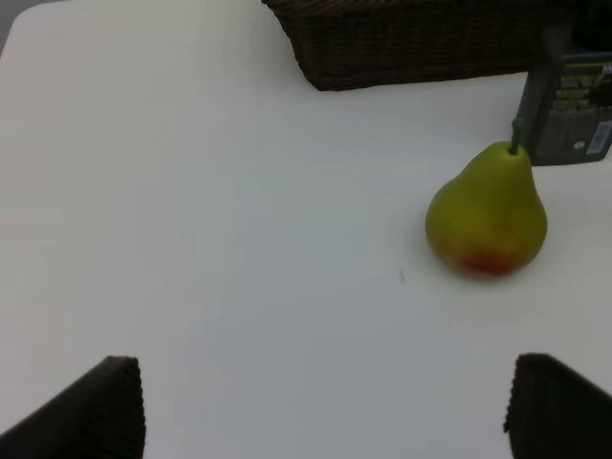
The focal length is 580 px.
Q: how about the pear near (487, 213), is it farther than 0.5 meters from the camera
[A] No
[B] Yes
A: [A] No
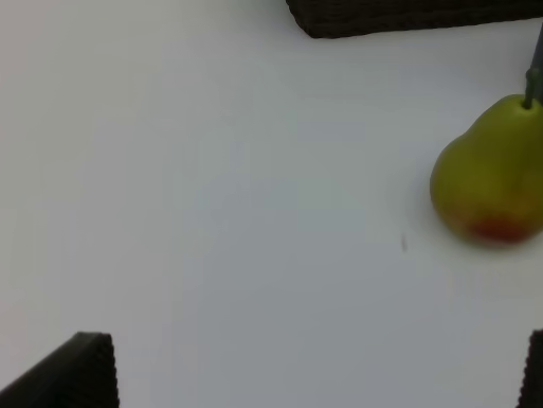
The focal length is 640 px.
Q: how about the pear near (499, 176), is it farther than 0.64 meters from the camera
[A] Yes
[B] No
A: [B] No
